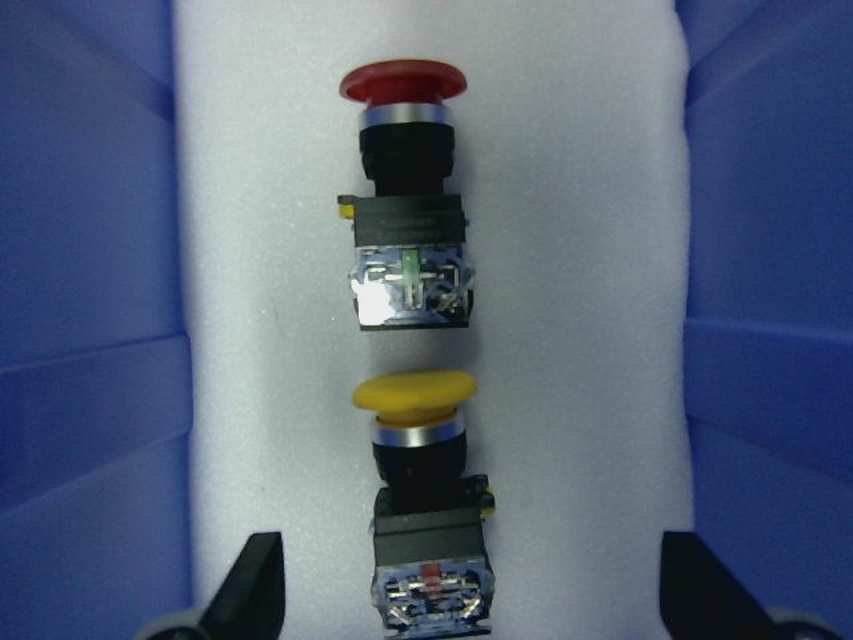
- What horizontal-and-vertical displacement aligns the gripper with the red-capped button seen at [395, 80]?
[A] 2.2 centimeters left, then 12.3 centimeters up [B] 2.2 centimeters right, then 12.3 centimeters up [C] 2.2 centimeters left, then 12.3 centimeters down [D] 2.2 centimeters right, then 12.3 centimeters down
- [A]
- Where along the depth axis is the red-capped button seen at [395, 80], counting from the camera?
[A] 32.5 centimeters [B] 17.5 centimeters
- [B]
